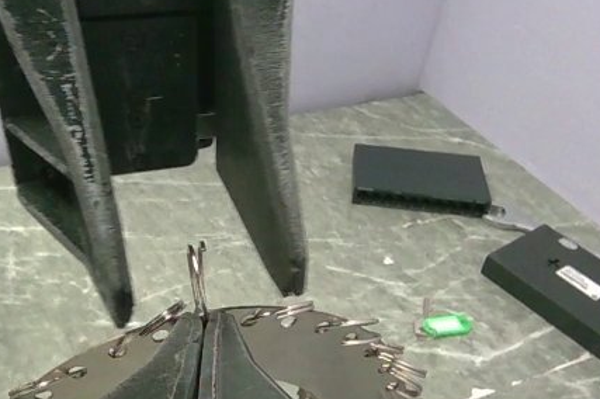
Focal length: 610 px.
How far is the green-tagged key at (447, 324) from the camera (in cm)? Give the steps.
True span ≈ 4.9 cm
Edge pixels: (422, 328), (471, 322)
Span in pixels = √((471 - 422)² + (328 - 322)²) = 49 px
Depth = focal length · true span / span in pixels = 610 · 4.9 / 49 = 61.0 cm
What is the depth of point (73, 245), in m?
0.164
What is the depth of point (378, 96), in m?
0.976
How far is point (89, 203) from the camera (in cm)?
13.8
